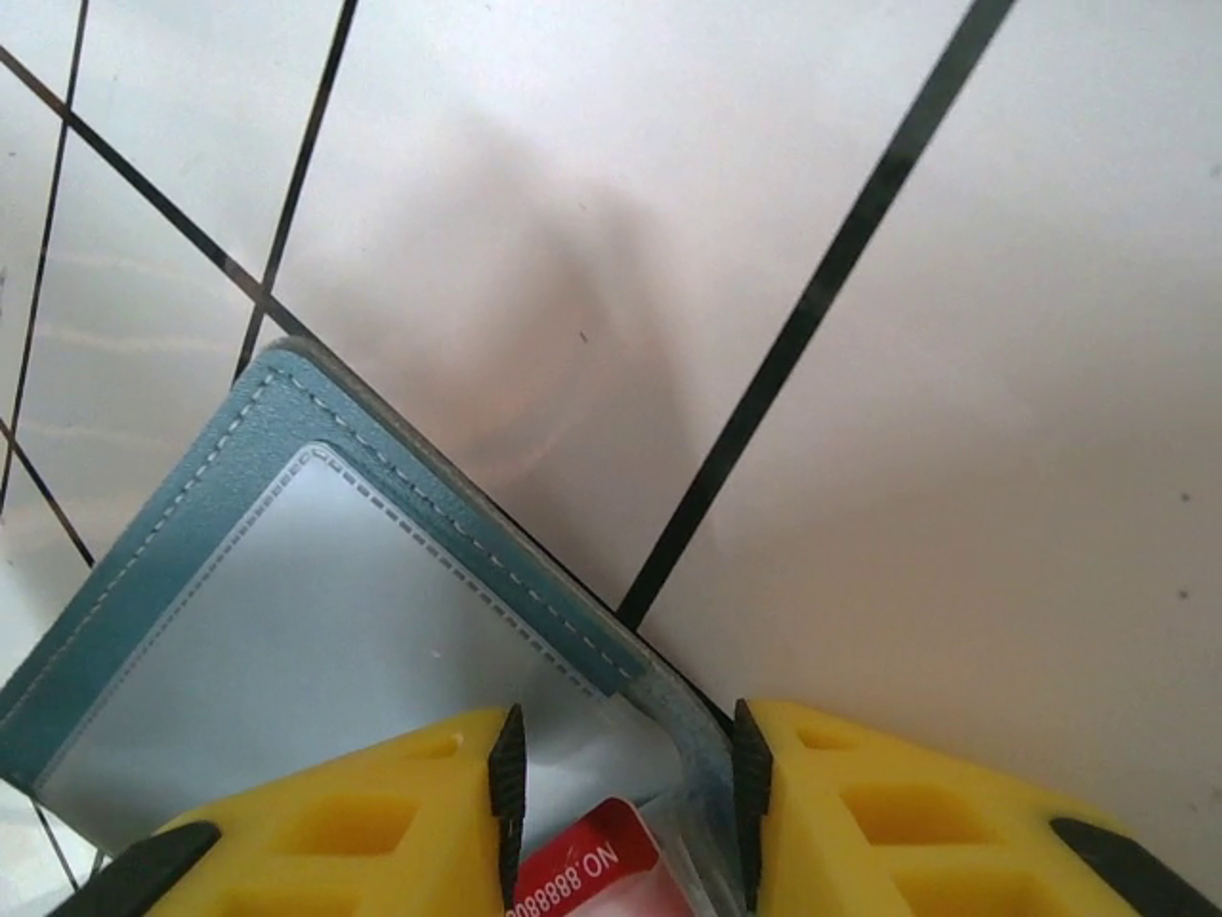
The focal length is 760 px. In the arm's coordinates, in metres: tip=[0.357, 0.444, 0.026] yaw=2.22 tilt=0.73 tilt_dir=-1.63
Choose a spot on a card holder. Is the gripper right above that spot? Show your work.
Card holder: pixel (316, 593)
Going straight down, the gripper lands at: (651, 730)
Error right in the picture ~ -0.040 m
Error up in the picture ~ 0.018 m
Picture right, in the arm's axes = (cos(yaw), sin(yaw)) = (cos(2.22), sin(2.22)) = (-0.605, 0.797)
Picture up, in the arm's axes = (-sin(yaw), cos(yaw)) = (-0.797, -0.605)
Move = error right * picture right + error up * picture up = -0.040 * (-0.605, 0.797) + 0.018 * (-0.797, -0.605) = (0.010, -0.043) m
New position = tip + move = (0.357, 0.444) + (0.010, -0.043) = (0.367, 0.401) m
Length of the move = sqrt(0.010**2 + (-0.043)**2) = 0.044 m
Lined up (within 0.02 m)? 0.044 >= 0.02, so no
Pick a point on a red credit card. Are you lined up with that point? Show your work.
Red credit card: pixel (600, 868)
Going straight down, the gripper lands at: (651, 730)
Error right in the picture ~ -0.003 m
Error up in the picture ~ -0.016 m
Picture right, in the arm's axes = (cos(yaw), sin(yaw)) = (cos(2.22), sin(2.22)) = (-0.605, 0.797)
Picture up, in the arm's axes = (-sin(yaw), cos(yaw)) = (-0.797, -0.605)
Move = error right * picture right + error up * picture up = -0.003 * (-0.605, 0.797) + (-0.016) * (-0.797, -0.605) = (0.015, 0.007) m
New position = tip + move = (0.357, 0.444) + (0.015, 0.007) = (0.372, 0.451) m
Length of the move = sqrt(0.015**2 + 0.007**2) = 0.017 m
Lined up (within 0.02 m)? 0.017 < 0.02, so yes
